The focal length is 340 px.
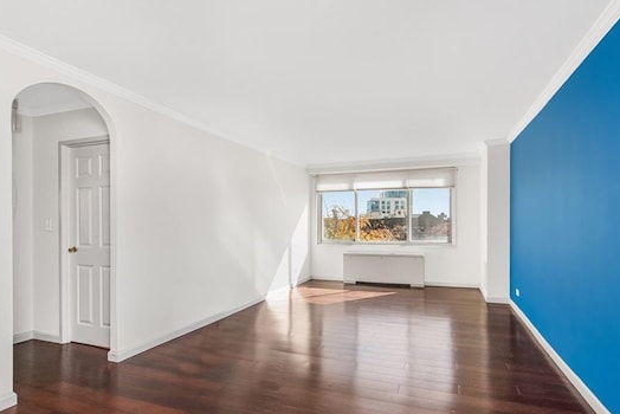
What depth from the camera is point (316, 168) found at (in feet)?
24.5

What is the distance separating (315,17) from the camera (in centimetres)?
212

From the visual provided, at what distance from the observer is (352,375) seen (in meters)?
2.76

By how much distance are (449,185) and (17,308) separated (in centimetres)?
677

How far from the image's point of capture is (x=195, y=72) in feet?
9.41

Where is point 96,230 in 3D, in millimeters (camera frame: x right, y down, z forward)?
(-2210, 244, 3482)

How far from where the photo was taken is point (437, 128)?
464cm

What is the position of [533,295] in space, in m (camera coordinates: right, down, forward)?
(2.48, 0.99, 3.78)

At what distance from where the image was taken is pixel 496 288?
515 centimetres

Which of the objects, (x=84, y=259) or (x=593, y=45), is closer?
(x=593, y=45)

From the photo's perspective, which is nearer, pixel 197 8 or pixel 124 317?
pixel 197 8

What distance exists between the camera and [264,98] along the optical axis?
3.45 meters

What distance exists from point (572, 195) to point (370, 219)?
473cm

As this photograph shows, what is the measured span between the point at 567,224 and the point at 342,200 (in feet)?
16.4

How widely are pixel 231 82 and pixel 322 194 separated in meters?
4.84

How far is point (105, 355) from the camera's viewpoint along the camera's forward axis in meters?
3.21

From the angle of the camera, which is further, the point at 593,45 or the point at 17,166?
the point at 17,166

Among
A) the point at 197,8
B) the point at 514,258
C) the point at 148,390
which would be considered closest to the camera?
the point at 197,8

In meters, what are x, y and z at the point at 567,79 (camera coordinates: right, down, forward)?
(2.08, -1.02, 2.84)

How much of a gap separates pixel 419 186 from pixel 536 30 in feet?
15.4

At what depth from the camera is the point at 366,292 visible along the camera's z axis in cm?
615

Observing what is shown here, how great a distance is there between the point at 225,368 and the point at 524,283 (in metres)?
3.63

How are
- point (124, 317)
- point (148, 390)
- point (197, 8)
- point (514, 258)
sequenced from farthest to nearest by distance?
point (514, 258) > point (124, 317) > point (148, 390) > point (197, 8)
